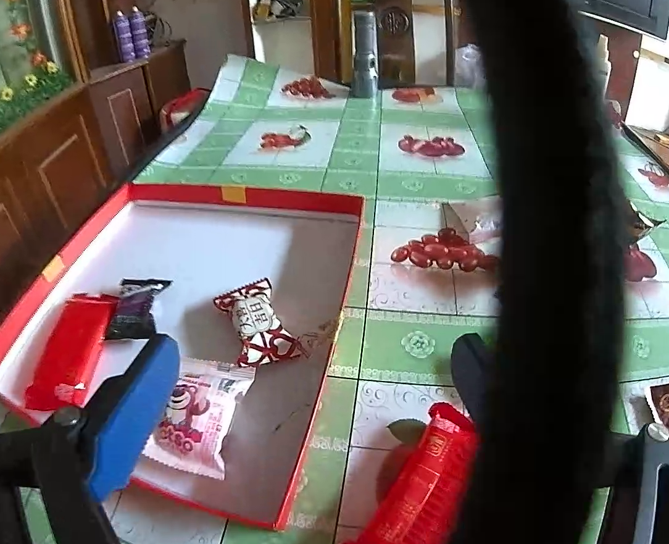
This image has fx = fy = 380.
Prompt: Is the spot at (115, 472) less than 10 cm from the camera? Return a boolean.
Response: true

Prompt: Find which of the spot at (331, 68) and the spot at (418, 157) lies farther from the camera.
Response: the spot at (331, 68)

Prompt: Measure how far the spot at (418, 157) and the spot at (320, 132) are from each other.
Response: 14.4 cm

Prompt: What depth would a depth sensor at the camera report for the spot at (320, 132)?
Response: 49.5 cm

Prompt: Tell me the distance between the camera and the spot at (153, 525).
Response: 16.0 cm

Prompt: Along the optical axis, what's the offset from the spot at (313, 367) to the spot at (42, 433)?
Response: -17.4 cm

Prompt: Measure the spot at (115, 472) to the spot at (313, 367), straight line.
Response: 17.3 cm

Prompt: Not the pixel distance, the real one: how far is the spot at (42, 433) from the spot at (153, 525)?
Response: 14.9 cm

